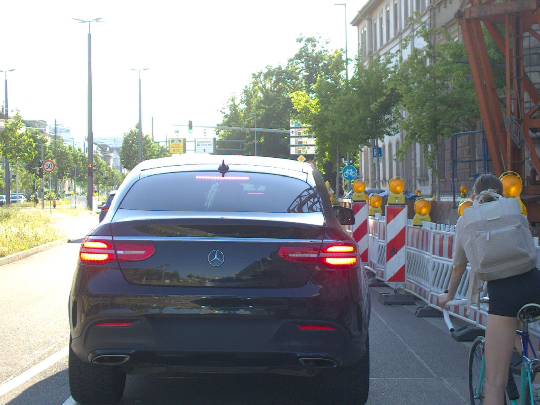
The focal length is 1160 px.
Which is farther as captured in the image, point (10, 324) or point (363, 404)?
point (10, 324)

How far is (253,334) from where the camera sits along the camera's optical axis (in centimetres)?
701

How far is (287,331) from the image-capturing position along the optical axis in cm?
698

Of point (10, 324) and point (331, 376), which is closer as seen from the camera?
point (331, 376)

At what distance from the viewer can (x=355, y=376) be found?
749cm

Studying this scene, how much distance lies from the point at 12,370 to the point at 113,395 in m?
2.40

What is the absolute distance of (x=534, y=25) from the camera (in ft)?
52.0

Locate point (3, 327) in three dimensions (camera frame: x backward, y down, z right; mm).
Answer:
(-12262, 1310, -2819)

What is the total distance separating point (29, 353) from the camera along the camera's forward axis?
10.4 metres

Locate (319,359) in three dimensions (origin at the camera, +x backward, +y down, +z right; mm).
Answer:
(-6995, 946, 300)

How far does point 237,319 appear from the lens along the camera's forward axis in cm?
697

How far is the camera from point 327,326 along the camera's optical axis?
23.0ft

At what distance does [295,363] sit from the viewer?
6984mm

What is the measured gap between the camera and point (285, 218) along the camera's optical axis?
725 cm

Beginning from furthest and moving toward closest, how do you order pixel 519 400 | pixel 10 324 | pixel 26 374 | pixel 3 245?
1. pixel 3 245
2. pixel 10 324
3. pixel 26 374
4. pixel 519 400

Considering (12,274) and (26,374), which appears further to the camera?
(12,274)

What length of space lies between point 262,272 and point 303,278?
0.81ft

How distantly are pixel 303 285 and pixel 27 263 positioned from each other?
16.0 m

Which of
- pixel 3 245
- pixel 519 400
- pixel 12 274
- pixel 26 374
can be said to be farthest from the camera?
pixel 3 245

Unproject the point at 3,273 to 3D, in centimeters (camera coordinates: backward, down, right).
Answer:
(-1974, 120, -454)

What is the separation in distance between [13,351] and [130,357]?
3881mm

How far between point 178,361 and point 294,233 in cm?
104

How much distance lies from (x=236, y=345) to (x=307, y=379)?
3.50 ft
